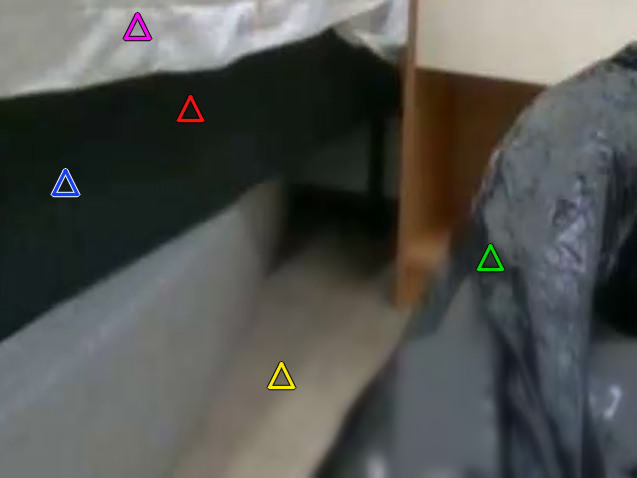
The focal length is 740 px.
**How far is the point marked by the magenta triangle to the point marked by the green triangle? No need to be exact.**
I'd say 47 cm.

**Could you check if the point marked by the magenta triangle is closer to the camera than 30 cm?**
No.

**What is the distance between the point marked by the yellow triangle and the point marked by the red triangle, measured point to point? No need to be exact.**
Somewhere around 33 cm.

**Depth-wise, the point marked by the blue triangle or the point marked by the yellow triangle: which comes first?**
Should be the point marked by the blue triangle.

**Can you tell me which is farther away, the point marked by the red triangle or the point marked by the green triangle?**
The point marked by the red triangle is the farther one.

